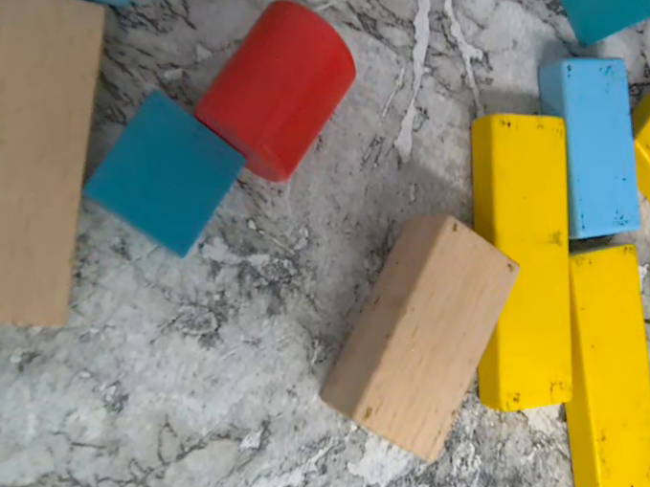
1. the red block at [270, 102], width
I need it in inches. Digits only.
1.1
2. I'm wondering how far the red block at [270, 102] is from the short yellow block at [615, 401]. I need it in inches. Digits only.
5.8
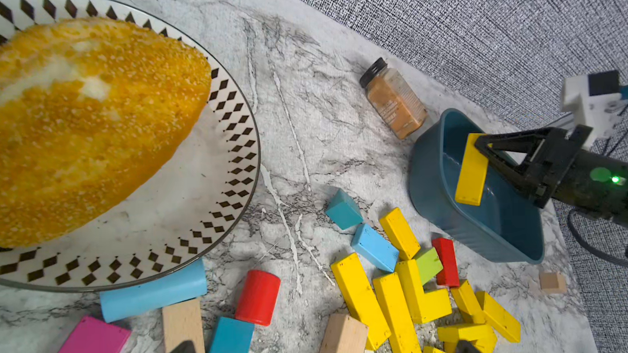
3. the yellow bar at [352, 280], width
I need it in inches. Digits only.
1.2
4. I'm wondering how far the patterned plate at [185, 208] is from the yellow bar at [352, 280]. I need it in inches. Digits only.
6.6
